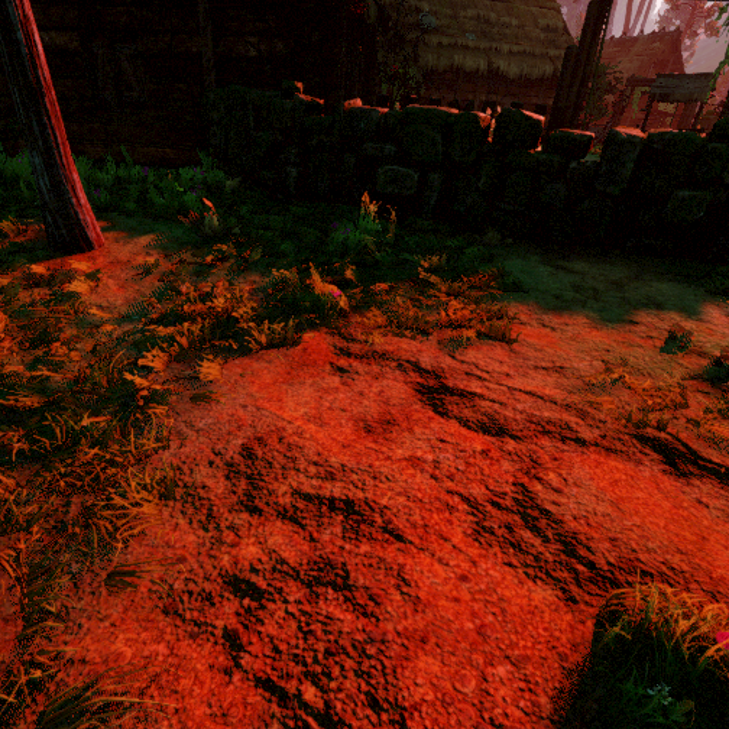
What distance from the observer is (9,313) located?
9.66 feet

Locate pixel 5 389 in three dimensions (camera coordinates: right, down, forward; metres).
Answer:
(-1.67, 0.12, 2.05)

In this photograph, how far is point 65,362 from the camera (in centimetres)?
234

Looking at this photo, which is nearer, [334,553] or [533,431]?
[334,553]

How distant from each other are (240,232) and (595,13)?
9.41m

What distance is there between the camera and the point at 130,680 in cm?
107

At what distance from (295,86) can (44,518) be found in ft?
18.5

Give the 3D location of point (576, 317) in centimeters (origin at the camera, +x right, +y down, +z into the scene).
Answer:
(144, -31, 328)

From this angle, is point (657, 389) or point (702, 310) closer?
point (657, 389)

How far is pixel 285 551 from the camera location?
144 centimetres

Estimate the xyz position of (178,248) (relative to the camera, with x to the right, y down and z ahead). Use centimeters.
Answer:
(-172, -106, 423)

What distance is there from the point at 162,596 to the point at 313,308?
2.27 metres

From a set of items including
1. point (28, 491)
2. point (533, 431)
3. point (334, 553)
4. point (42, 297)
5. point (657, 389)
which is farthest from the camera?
point (42, 297)

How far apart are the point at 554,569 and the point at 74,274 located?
12.7 feet

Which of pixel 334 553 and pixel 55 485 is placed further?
pixel 55 485

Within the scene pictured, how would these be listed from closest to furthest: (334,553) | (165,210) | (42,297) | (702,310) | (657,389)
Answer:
(334,553)
(657,389)
(42,297)
(702,310)
(165,210)

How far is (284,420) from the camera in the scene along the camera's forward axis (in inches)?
82.5

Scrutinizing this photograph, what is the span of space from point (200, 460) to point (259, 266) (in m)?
2.48

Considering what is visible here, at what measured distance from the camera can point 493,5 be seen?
964 inches

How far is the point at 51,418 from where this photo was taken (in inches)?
77.7

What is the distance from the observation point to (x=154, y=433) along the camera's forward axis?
1873 mm

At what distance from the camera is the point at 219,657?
3.73 feet

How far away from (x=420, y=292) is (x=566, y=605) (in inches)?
102
